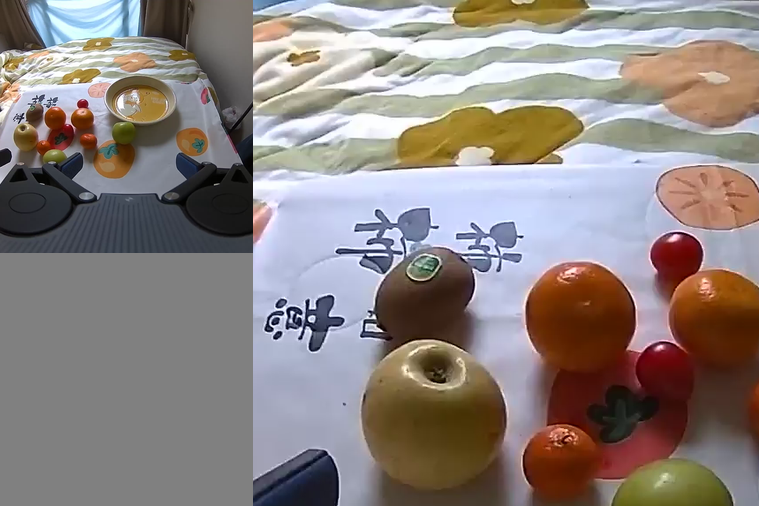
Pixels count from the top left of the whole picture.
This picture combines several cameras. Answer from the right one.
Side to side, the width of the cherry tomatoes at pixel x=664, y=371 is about 3.2 cm.
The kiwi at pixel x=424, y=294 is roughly 6.3 cm across.
